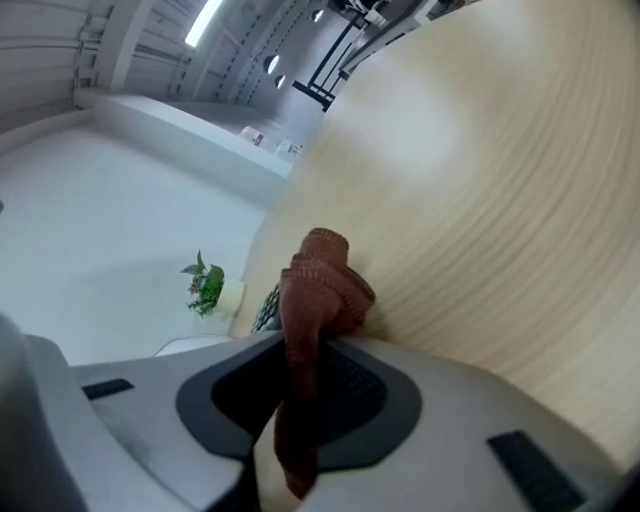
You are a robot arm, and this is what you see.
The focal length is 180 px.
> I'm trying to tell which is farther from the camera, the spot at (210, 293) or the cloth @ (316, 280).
The spot at (210, 293)
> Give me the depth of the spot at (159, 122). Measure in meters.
0.845 meters
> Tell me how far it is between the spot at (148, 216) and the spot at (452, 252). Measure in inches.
43.1 inches
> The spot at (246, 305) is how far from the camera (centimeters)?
49.1 centimeters
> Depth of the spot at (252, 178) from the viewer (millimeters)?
1262 millimeters
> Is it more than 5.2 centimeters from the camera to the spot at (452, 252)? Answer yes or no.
Yes
